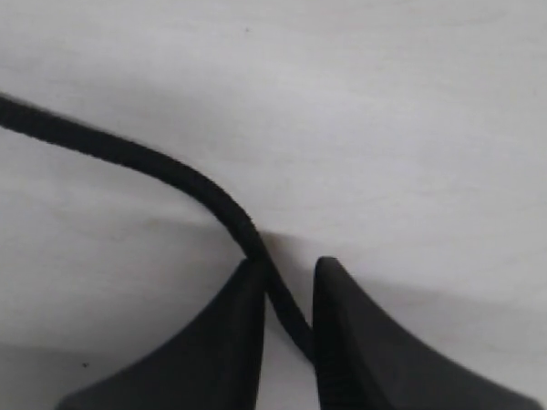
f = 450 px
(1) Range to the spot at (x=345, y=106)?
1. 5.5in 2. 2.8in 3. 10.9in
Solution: 1
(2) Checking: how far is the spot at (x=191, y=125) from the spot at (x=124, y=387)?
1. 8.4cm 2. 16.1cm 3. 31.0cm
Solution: 1
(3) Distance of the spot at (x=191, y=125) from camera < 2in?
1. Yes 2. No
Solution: 2
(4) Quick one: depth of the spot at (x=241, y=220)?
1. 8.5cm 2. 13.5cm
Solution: 2
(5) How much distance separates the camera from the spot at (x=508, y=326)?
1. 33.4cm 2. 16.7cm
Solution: 2
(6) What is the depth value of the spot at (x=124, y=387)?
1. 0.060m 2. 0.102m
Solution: 1
